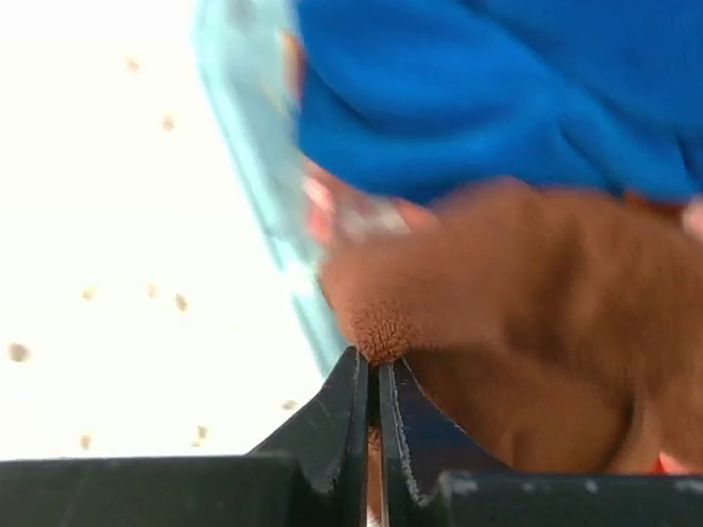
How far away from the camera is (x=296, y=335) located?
34.7 cm

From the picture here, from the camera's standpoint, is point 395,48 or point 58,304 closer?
point 395,48

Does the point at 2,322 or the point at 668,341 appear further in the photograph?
the point at 2,322

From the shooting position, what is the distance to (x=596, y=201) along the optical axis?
23.2 cm

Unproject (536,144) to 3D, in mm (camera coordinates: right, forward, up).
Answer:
(78, 240, 50)

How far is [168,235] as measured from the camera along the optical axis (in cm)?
36.0

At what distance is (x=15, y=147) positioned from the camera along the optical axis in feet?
1.231

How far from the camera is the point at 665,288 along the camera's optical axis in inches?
9.03

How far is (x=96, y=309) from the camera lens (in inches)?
14.35

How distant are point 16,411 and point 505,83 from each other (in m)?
0.351

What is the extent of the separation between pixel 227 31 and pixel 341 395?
22.5 centimetres

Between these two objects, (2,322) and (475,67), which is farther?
(2,322)

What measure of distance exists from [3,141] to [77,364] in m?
0.150

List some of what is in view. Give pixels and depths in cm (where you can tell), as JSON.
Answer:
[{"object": "blue towel", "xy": [543, 66], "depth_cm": 25.4}, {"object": "brown towel", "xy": [558, 357]}]

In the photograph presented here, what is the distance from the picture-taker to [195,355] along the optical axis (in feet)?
1.165

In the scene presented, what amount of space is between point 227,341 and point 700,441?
257 millimetres

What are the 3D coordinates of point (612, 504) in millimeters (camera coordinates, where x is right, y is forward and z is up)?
(15, 31, -14)

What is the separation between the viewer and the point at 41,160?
0.373 m
